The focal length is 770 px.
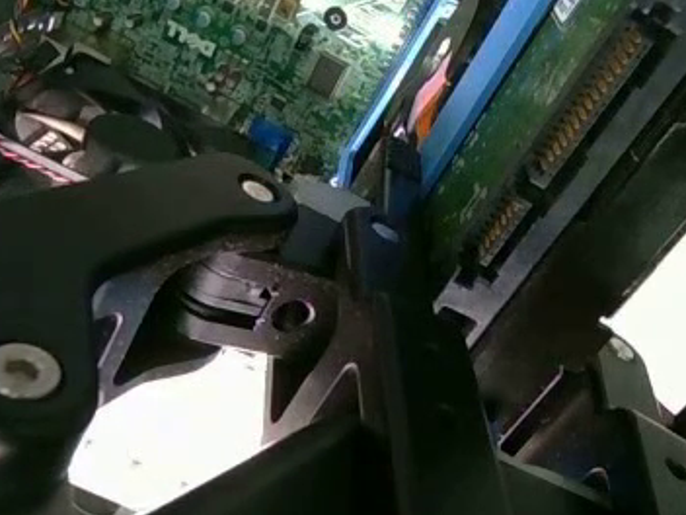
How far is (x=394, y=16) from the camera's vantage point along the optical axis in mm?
380

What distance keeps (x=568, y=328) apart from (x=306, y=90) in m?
0.304

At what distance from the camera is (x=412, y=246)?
12.5 centimetres

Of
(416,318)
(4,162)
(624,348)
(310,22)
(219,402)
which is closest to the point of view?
(416,318)

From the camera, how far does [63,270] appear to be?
0.082 meters

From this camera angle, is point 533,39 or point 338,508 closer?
point 338,508

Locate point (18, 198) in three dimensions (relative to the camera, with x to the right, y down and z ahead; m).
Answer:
(-0.036, -0.007, 0.089)

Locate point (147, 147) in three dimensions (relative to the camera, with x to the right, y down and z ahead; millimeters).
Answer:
(-81, -46, 329)

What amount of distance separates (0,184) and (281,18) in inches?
6.27

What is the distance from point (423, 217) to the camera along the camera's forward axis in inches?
5.56

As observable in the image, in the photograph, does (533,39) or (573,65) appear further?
(533,39)

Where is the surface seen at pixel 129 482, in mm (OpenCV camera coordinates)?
(-165, 175, 609)

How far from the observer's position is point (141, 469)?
59.8cm

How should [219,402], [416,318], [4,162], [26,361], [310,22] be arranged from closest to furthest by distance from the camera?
[26,361]
[416,318]
[4,162]
[310,22]
[219,402]

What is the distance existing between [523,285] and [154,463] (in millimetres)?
524

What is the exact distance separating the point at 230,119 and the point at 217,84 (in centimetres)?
2.0

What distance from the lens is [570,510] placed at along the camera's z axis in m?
0.088

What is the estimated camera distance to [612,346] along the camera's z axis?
0.128 metres

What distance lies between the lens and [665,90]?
10.4 cm

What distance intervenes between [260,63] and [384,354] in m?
0.334

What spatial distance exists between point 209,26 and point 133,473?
36.1 cm

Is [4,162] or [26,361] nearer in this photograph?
[26,361]

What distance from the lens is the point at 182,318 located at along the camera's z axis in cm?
10.8
